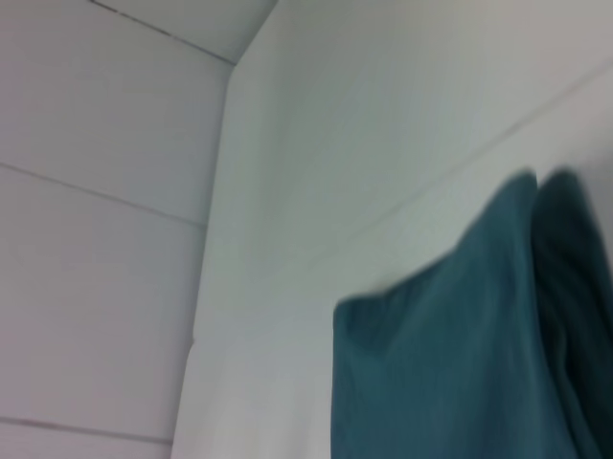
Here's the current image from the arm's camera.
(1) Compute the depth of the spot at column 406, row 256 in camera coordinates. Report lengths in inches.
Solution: 19.8 in or so.
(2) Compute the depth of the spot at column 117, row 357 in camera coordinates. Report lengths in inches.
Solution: 36.9 in or so.
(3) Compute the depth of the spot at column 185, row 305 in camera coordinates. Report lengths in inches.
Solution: 40.1 in or so.
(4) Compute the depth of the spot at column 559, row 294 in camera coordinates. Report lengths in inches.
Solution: 13.3 in or so.
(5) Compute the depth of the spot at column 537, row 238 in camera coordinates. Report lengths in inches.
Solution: 14.4 in or so.
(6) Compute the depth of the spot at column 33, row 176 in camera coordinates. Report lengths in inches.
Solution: 38.1 in or so.
